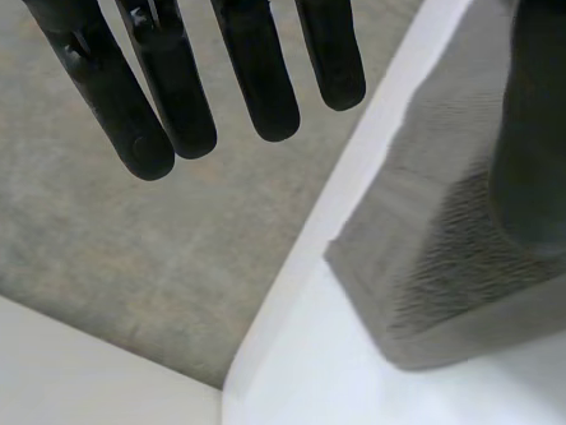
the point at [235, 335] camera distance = 27.2 inches
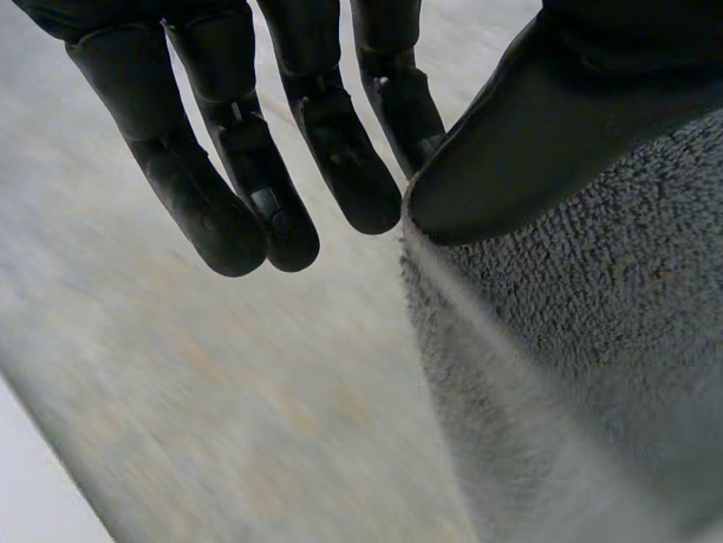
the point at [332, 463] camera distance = 22.1 inches
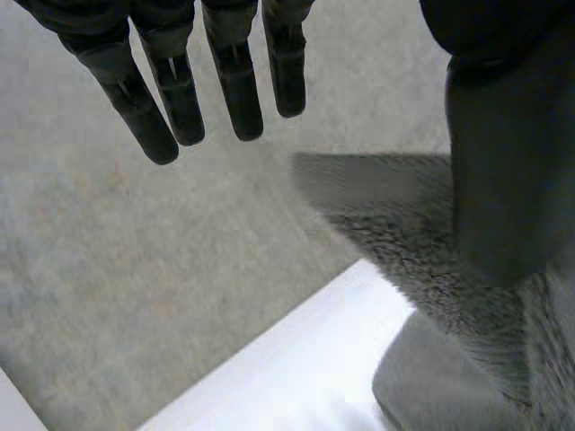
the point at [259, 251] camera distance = 28.7 inches
